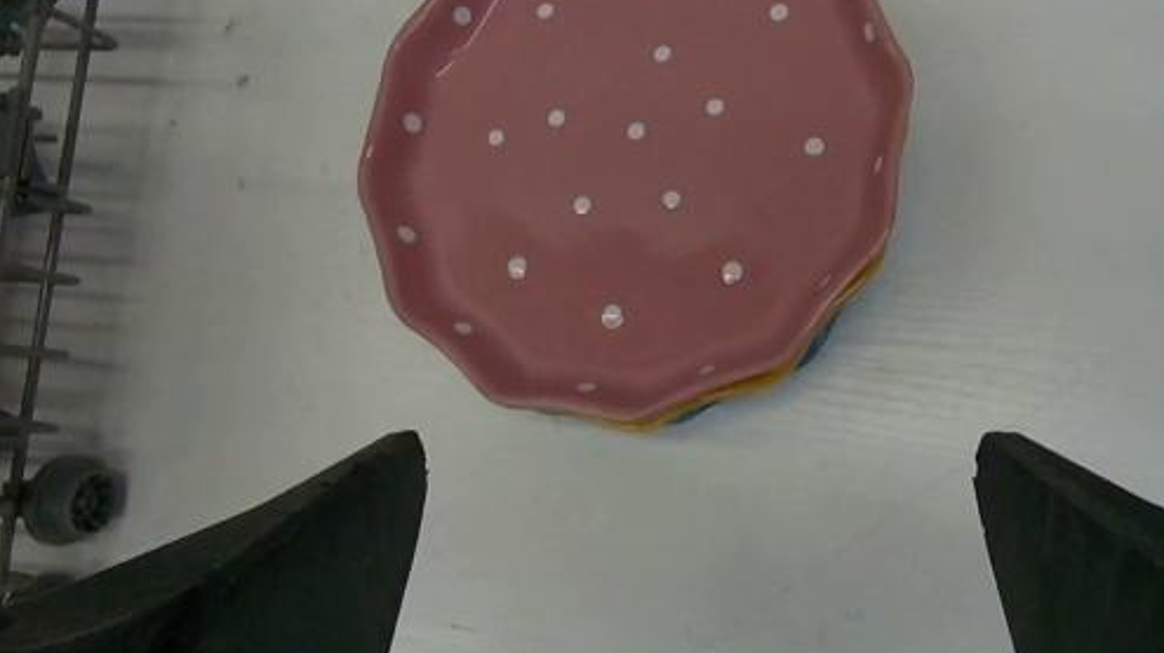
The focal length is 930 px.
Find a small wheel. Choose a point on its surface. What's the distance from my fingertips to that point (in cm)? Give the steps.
Where the fingertips would meet: at (695, 459), depth ≈ 14.9 cm
Small wheel: at (62, 499), depth ≈ 35.3 cm
Ahead = object depth − fingertip depth = 35.3 − 14.9 = 20.4 cm
Right of the fingertips ≈ -24.7 cm
Down from the fingertips ≈ 4.8 cm
Straight-line distance = √(ahead² + right² + down²) = √(20.4² + (-24.7)² + 4.8²) = 32.4 cm
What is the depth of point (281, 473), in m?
0.373
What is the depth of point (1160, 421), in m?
0.327
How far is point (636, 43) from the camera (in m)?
0.319
